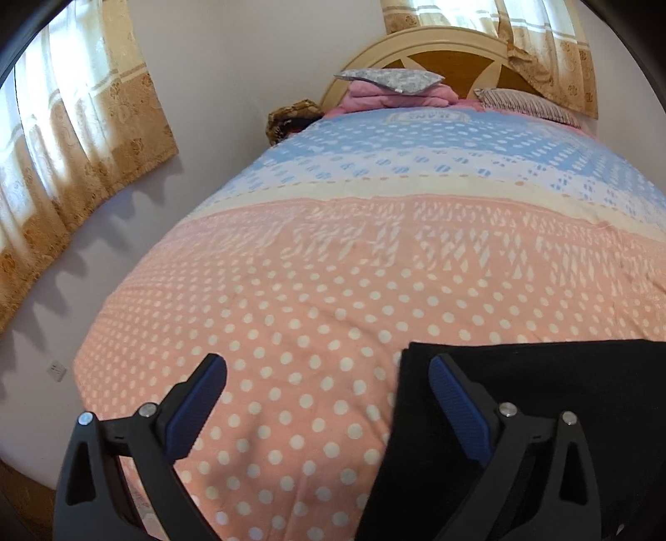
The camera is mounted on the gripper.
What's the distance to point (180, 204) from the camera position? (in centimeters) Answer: 122.2
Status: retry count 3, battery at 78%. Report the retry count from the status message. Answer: The retry count is 3.
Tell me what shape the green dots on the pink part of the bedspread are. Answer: The dots are white, not green; they're round.
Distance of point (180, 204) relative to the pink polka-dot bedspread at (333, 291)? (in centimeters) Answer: 136.5
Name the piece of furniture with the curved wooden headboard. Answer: Bed
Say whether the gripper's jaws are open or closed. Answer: Open
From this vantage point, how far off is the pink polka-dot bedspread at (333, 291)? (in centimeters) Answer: 22.9
